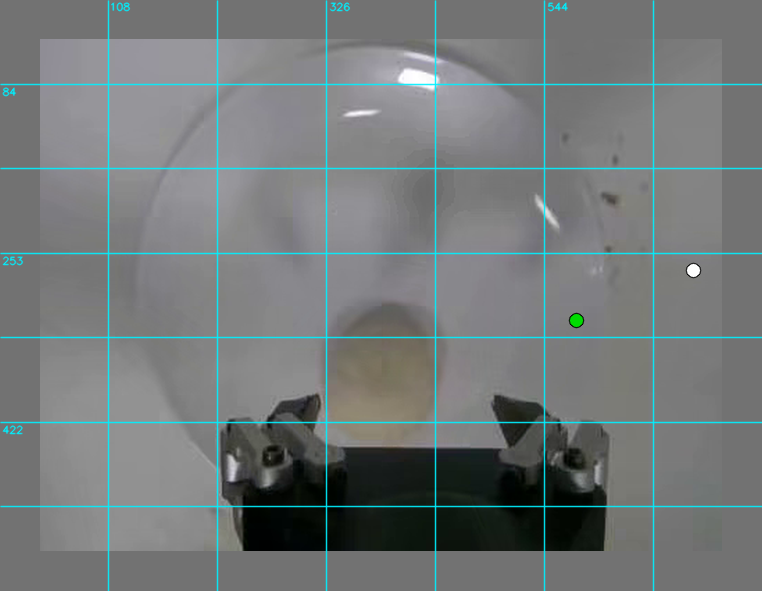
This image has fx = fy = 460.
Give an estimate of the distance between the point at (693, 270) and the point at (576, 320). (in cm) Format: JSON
{"value_cm": 11.2}
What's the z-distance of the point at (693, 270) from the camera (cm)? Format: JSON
{"value_cm": 35.6}
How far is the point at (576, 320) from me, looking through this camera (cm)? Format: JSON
{"value_cm": 33.6}
